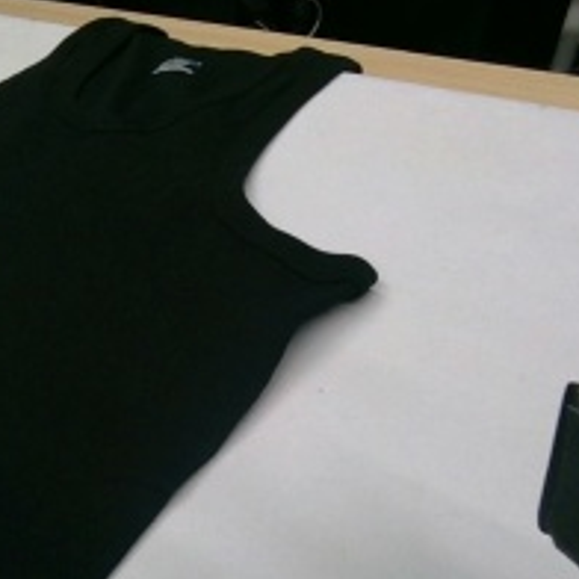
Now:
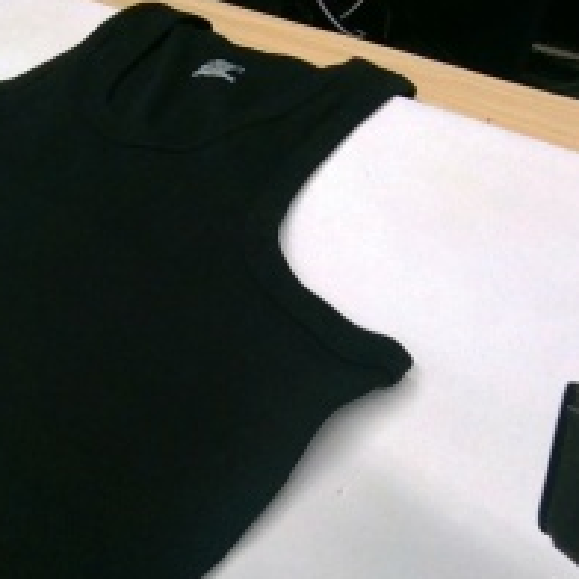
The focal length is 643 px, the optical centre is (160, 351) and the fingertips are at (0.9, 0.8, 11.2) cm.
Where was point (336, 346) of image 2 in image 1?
[305, 270]
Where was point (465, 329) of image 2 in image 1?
[425, 246]
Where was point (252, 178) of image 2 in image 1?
[215, 146]
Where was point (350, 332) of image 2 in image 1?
[317, 258]
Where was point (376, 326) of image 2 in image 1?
[342, 249]
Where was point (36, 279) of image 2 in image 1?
[20, 245]
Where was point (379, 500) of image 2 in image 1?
[357, 392]
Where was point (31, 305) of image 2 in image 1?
[16, 267]
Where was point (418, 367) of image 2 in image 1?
[382, 281]
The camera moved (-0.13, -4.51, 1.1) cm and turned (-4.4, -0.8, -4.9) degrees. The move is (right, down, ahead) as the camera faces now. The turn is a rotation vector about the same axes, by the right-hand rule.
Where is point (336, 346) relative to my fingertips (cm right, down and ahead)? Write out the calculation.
In image 1: (305, 270)
Lens distortion: small
With the camera's turn undone = (305, 270) rotated by (4.4, 0.8, 4.9) degrees = (325, 232)
Disparity in y = 232 - 346 = -114 px
Pixels from centre = 232 - 351 = -119 px
Depth = (focal length * move down - pixels from centre * move ahead) / disparity = (643 * (-4.51) - (-119) * 1.1) / (-114) = (-2899.93 - (-130.9)) / (-114) = -2769.03 / (-114) = 24.3 cm
Right of the camera = (x - centre x) * depth / focal length = (336 - 160) * 24.3 / 643 = 6.7 cm
Down from the camera = (y - centre y) * depth / focal length = (346 - 351) * 24.3 / 643 = -0.2 cm
Offset = (right, down, depth) - fingertips = (6.7, -0.2, 24.3) - (0.9, 0.8, 11.2) = (5.8, -1.0, 13.1) cm
Between the fingers? no
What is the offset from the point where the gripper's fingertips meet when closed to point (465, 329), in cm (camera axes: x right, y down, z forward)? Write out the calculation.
In image 1: (425, 246)
Lens distortion: small
With the camera's turn undone = (425, 246) rotated by (4.4, 0.8, 4.9) degrees = (450, 218)
Disparity in y = 218 - 329 = -111 px
Pixels from centre = 218 - 351 = -133 px
Depth = (focal length * move down - pixels from centre * move ahead) / disparity = (643 * (-4.51) - (-133) * 1.1) / (-111) = (-2899.93 - (-146.3)) / (-111) = -2753.63 / (-111) = 24.8 cm
Right of the camera = (x - centre x) * depth / focal length = (465 - 160) * 24.8 / 643 = 11.8 cm
Down from the camera = (y - centre y) * depth / focal length = (329 - 351) * 24.8 / 643 = -0.8 cm
Offset = (right, down, depth) - fingertips = (11.8, -0.8, 24.8) - (0.9, 0.8, 11.2) = (10.9, -1.6, 13.6) cm
Between the fingers? no
